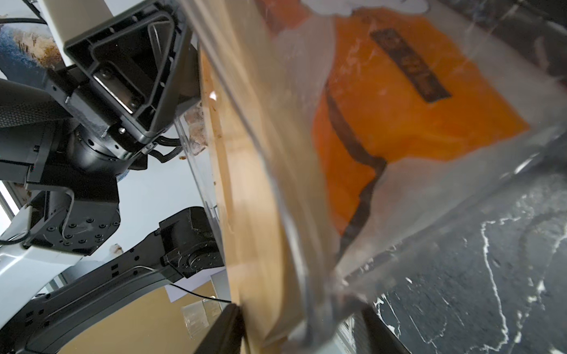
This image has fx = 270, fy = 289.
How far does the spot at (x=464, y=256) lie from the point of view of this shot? 13.9 cm.
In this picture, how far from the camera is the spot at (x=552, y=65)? 8.4 cm.
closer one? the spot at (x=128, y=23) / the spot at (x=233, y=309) The spot at (x=233, y=309).
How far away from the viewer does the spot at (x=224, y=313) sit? 9.1 cm.
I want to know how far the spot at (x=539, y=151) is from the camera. 9.5 cm.
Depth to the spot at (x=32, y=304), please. 37.3 cm.
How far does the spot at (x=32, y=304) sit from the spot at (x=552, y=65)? 53.1 cm.
